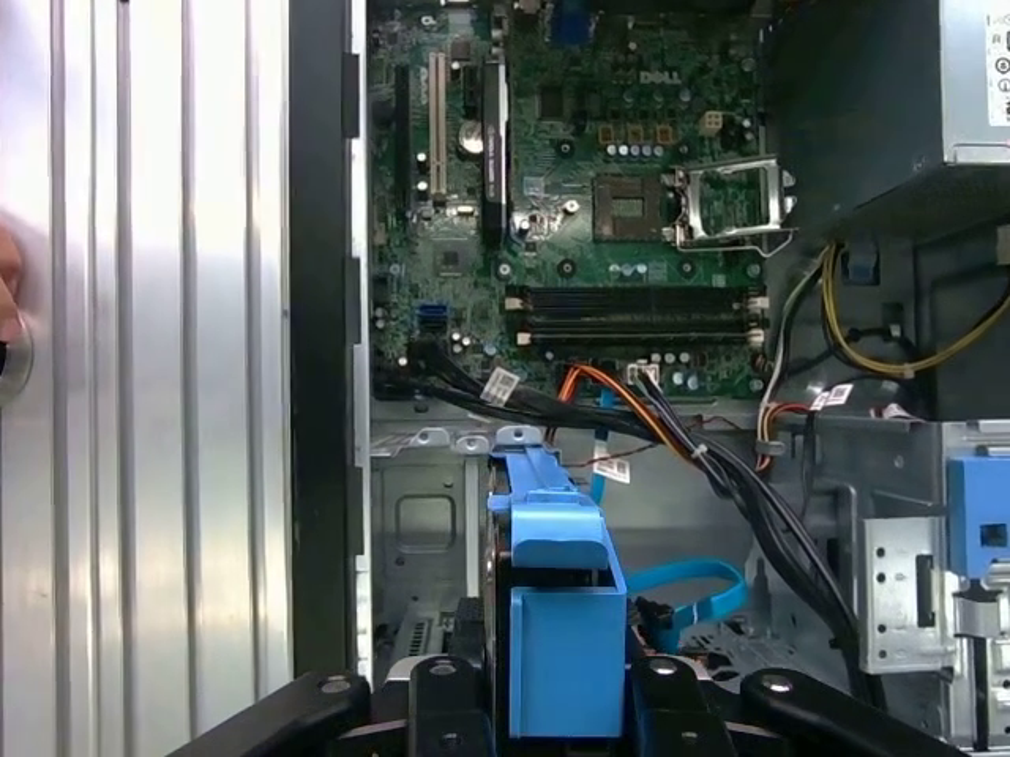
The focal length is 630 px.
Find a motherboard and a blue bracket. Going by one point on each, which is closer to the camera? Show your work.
Motherboard: at (548, 134), depth ≈ 38.7 cm
Blue bracket: at (565, 630), depth ≈ 11.0 cm
Comparison: 11.0 < 38.7
Closer to the camera: blue bracket
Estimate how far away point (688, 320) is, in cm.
38.0
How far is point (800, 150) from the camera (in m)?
0.359
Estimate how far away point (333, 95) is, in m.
0.224
